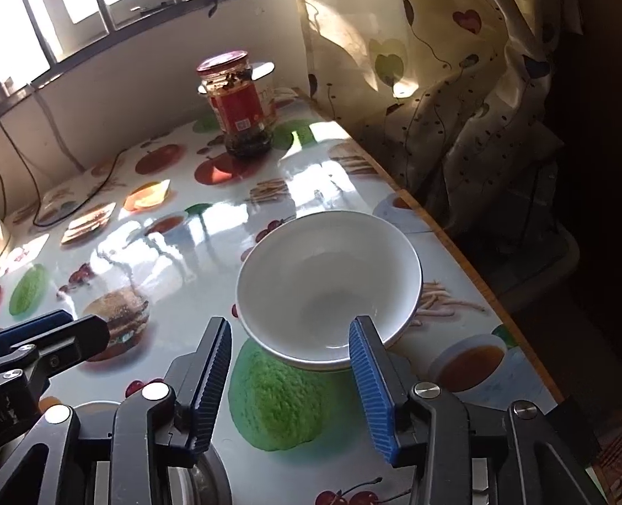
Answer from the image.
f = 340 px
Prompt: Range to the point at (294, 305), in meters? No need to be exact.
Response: 0.23m

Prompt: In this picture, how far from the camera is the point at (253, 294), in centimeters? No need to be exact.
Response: 21cm

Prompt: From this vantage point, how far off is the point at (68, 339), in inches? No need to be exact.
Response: 5in

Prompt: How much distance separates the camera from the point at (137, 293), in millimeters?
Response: 302mm

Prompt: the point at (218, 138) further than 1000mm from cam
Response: No

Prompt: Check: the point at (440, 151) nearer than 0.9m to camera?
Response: Yes

